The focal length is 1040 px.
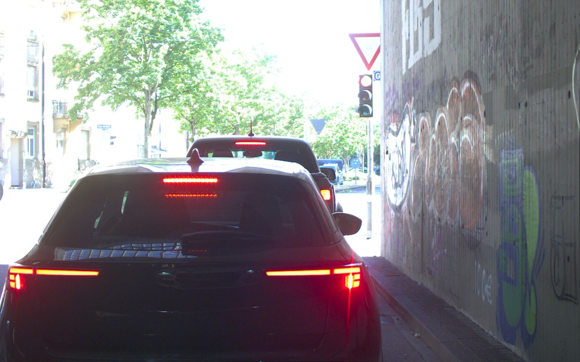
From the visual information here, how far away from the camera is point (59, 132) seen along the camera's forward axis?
61411 mm

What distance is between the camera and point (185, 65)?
60.4 meters

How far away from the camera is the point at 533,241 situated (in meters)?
7.31

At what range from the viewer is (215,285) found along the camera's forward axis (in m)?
4.36

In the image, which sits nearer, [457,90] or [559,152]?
[559,152]

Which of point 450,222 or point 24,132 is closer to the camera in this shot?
point 450,222

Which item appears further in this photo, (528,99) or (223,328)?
(528,99)

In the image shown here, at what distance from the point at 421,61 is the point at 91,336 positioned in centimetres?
886

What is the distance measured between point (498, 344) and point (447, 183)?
3025 millimetres

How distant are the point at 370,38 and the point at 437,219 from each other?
341 inches

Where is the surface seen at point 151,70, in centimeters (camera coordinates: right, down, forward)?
(-722, -564, 5476)

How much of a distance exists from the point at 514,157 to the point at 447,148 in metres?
2.96

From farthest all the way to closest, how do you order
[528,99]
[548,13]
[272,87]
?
[272,87]
[528,99]
[548,13]

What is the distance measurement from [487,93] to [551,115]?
2068 millimetres

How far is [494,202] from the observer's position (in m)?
8.64

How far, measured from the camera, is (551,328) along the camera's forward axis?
6852 mm

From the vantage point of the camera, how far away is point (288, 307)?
14.2 ft

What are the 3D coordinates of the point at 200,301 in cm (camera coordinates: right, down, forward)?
(-37, 52, 440)

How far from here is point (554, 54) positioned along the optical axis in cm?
681

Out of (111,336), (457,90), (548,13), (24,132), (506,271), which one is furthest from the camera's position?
(24,132)

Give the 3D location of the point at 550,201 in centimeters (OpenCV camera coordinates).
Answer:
(175, 16, 689)

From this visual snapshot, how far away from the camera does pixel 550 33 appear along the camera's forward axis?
6.89 metres

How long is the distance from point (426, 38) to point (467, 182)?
294cm
